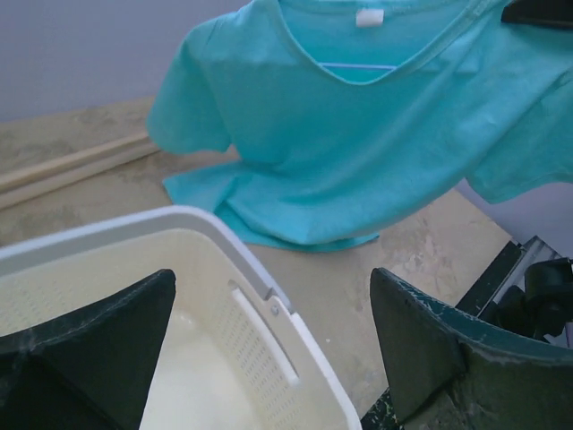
[request] How far are you from the teal t-shirt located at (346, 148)? Measure from the fingertips.
[reply] Roughly 31.9 cm
[request] Along the viewing direction, how far away is the perforated white basket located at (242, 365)?
[reply] Roughly 39.0 cm
[request] Looking at this frame, should the TCP go left to align with the perforated white basket? (yes/no)
[reply] Yes
